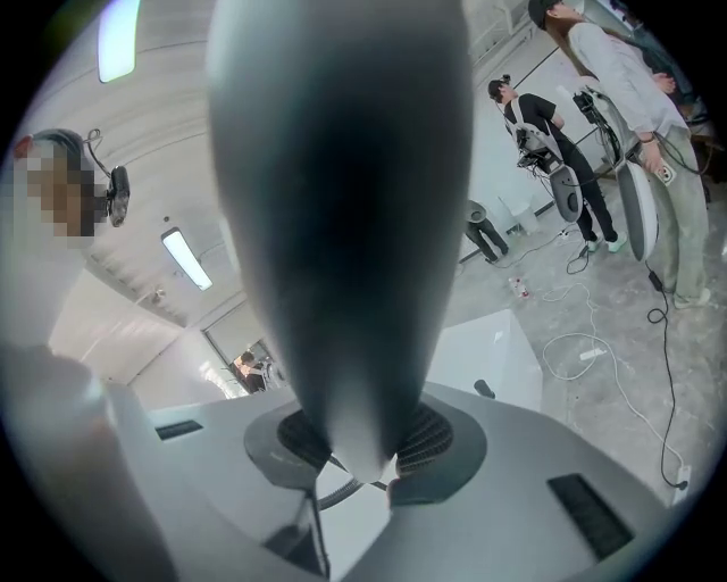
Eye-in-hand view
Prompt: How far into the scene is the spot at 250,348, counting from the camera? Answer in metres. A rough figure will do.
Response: The camera is 2.86 metres from the spot at 250,348.

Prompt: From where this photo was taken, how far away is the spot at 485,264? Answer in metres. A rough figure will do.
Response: Somewhere near 2.83 metres.

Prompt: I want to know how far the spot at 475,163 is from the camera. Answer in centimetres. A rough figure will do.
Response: It's 253 centimetres away.

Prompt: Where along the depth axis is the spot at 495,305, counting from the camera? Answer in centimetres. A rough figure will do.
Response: Approximately 180 centimetres.

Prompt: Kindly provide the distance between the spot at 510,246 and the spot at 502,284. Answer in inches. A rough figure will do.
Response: ~46 inches

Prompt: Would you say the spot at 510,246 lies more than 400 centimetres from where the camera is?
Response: Nope

